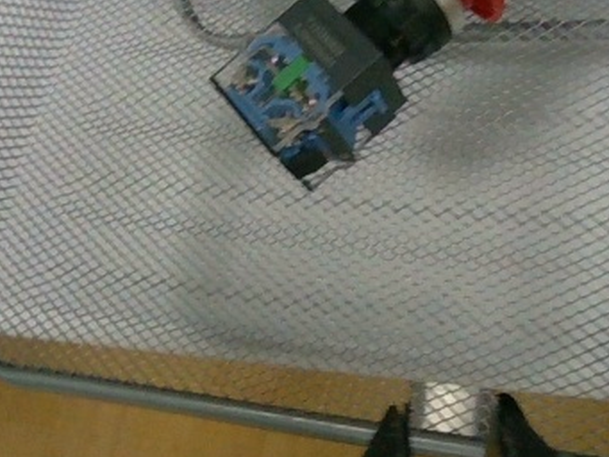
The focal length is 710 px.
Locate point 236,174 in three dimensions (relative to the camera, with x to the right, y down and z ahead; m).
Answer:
(-0.029, -0.024, 0.319)

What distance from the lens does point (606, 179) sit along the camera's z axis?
26.5 centimetres

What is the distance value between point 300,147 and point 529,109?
0.431 ft

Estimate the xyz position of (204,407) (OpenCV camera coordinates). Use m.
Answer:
(-0.029, 0.052, 0.206)

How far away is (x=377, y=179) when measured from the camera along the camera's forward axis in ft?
0.98

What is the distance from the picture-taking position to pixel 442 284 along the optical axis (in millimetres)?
271

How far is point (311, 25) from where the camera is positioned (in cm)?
19.7

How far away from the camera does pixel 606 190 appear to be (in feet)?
0.86

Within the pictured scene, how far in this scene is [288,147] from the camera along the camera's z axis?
0.20 meters

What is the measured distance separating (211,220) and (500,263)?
0.411 feet

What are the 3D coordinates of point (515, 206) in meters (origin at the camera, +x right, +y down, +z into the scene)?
(0.082, -0.009, 0.273)

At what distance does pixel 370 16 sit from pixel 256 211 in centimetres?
13.1

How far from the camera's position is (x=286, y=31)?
0.20 m

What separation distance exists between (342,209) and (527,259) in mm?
79

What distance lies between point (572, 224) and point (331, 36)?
0.418ft

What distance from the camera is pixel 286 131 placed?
0.636ft

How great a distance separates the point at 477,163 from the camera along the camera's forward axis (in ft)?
0.94
